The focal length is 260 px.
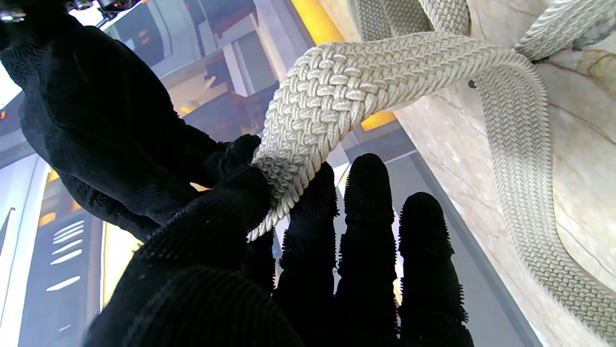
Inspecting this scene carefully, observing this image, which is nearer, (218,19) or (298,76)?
(298,76)

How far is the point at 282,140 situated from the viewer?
0.095m

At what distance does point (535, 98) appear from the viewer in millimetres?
135

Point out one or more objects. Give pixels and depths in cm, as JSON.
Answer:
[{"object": "belt", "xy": [318, 97], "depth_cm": 8.8}]

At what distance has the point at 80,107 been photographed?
116 millimetres

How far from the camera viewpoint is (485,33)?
0.181m

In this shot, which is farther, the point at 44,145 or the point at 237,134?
the point at 237,134

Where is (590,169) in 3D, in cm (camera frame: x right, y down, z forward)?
(16.9, -0.7, 15.1)

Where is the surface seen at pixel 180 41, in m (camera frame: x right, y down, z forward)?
(-0.345, -0.401, 0.747)

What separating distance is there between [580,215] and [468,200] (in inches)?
7.01

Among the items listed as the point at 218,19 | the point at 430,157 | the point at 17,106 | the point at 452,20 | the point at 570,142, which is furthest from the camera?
the point at 17,106

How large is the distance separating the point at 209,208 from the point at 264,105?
53.9 cm

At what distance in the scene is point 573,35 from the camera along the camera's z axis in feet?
0.374

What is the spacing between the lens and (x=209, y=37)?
2.347 ft

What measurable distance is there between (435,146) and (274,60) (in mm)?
422

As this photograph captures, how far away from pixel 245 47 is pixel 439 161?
538 millimetres

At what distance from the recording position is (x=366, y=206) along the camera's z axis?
0.383ft

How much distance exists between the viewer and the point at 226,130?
575 millimetres
